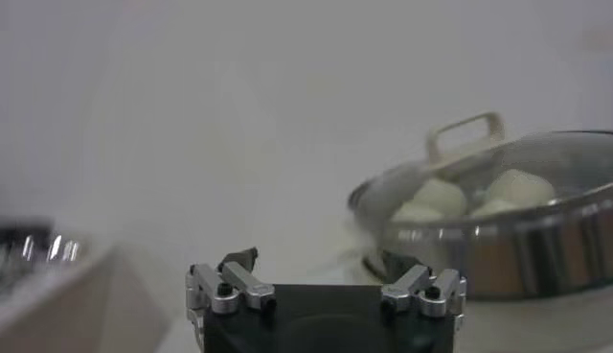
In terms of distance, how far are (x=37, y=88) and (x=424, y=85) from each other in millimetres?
791

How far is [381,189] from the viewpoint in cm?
44.6

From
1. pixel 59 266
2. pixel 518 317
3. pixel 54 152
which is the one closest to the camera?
pixel 518 317

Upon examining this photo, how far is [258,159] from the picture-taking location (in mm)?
671

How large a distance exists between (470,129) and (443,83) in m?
0.12

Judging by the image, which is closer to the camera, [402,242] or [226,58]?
[402,242]

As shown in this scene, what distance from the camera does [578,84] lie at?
26.59 inches

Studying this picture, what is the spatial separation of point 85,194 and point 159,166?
17.0 centimetres

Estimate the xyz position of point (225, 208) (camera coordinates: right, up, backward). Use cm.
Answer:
(-17.8, -6.7, -68.4)

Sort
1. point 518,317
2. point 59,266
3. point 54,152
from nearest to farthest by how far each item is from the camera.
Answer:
point 518,317 → point 59,266 → point 54,152

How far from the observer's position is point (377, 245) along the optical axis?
1.036ft

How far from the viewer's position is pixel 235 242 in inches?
27.43

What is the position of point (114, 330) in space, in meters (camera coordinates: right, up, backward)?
(-0.446, -0.351, -0.719)

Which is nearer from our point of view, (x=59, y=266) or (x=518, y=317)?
(x=518, y=317)

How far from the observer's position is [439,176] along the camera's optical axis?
469 mm

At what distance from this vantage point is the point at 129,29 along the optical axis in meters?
0.62

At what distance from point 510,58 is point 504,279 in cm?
60.2

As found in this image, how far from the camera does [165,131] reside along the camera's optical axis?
2.138 feet

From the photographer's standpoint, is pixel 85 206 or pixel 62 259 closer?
pixel 62 259

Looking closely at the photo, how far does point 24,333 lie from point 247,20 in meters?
0.85

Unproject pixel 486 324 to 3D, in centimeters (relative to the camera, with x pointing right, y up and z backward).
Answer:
(15.3, -12.6, -26.8)

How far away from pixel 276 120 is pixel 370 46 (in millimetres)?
246

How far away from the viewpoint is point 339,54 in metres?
0.65
